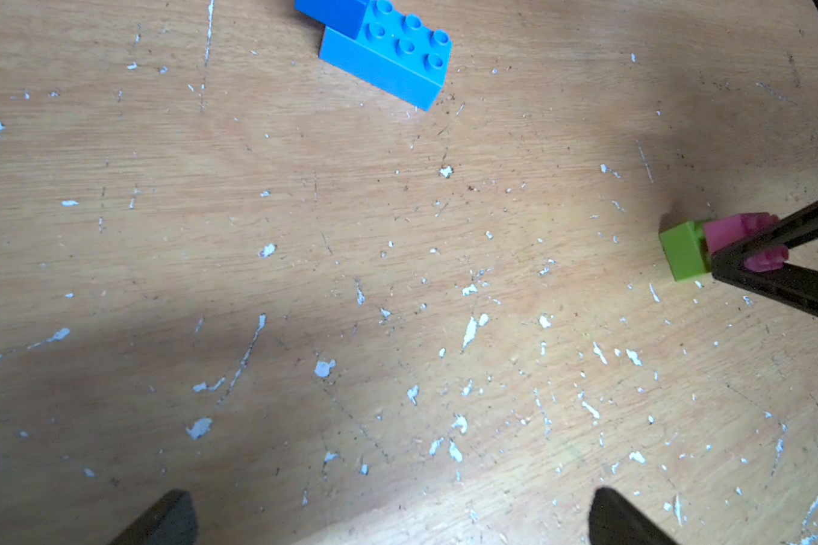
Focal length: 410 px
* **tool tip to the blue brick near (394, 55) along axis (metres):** 0.16
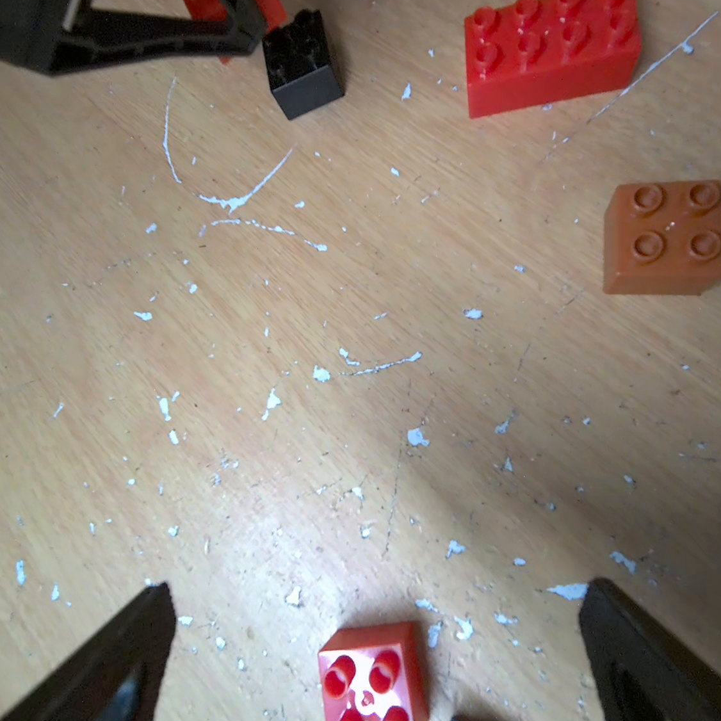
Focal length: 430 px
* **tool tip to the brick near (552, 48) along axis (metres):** 0.14
